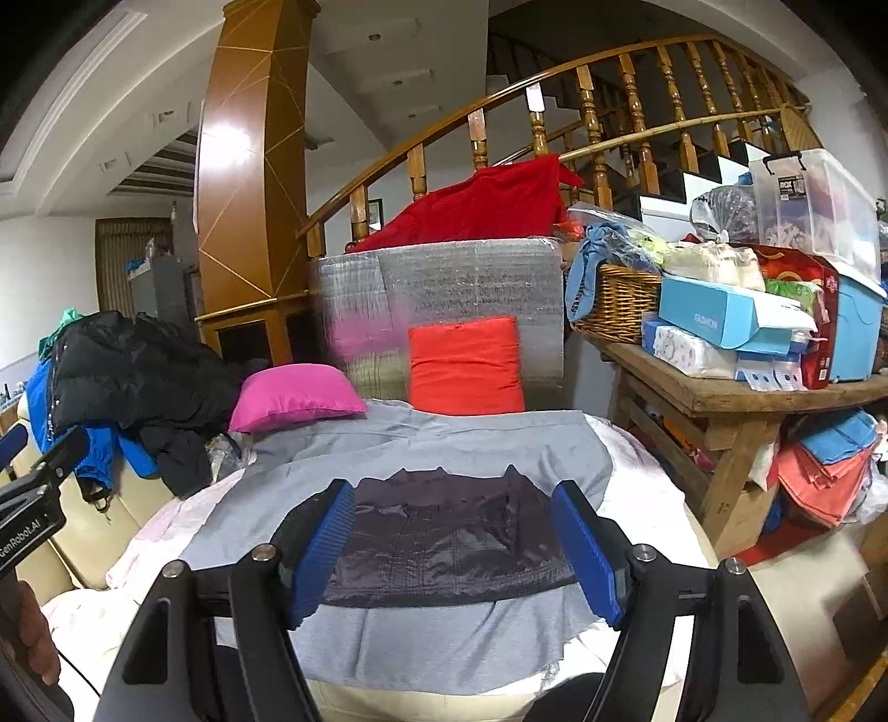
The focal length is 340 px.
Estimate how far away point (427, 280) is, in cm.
126.3
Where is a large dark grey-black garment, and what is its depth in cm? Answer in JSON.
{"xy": [436, 537], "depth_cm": 49.8}
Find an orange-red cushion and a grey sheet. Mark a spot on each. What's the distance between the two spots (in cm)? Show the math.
Orange-red cushion: pixel (464, 367), depth ~ 121.5 cm
Grey sheet: pixel (473, 647), depth ~ 37.0 cm
Offset across the image ~ 43.6 cm
Depth offset = 121.5 - 37.0 = 84.5 cm
Distance = sqrt(offset across the image**2 + depth offset**2) = sqrt(43.6**2 + 84.5**2) = 95.1 cm
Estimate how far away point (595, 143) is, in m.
1.075
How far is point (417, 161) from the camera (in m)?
1.152
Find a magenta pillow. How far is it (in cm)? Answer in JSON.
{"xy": [288, 394], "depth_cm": 88.3}
